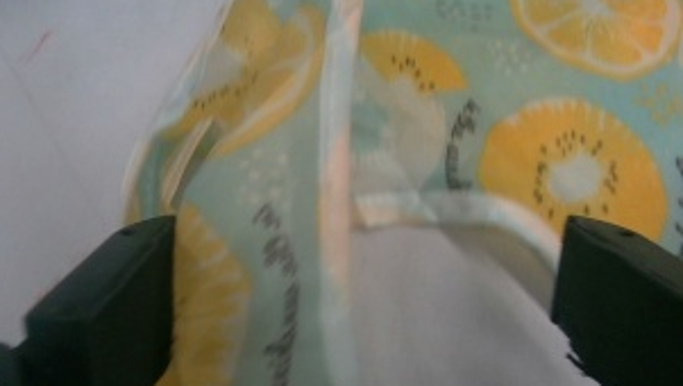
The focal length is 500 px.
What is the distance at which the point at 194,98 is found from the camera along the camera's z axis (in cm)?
13.6

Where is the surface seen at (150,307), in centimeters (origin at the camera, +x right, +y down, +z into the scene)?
(-3.2, 1.9, 8.1)

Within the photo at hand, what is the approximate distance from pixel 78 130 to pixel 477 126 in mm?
114

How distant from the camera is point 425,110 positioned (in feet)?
0.434

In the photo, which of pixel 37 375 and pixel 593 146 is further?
pixel 593 146

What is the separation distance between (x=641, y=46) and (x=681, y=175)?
4.0cm

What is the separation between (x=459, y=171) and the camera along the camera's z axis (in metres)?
0.128

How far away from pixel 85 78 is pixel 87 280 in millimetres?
102

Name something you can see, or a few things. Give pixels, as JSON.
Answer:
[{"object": "cloth", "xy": [321, 225]}]

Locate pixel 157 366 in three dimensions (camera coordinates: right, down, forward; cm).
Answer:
(-3.2, 3.0, 8.4)

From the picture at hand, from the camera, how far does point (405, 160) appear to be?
0.425 ft

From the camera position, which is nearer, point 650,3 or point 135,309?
point 135,309

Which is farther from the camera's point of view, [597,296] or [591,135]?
[591,135]

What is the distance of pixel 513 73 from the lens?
138 mm

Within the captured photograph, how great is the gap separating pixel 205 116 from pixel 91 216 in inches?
1.66

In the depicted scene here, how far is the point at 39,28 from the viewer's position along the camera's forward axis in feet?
0.516

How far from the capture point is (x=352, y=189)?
0.418 feet

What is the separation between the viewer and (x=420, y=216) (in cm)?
12.8
